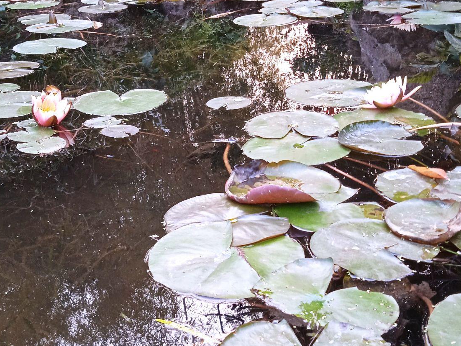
Question: What depth does the camera see the water lily flower at x=388, y=94 at? [inches]
Answer: 45.2

Question: how long is the water lily flower at x=388, y=94
[inches]
Answer: 4.2

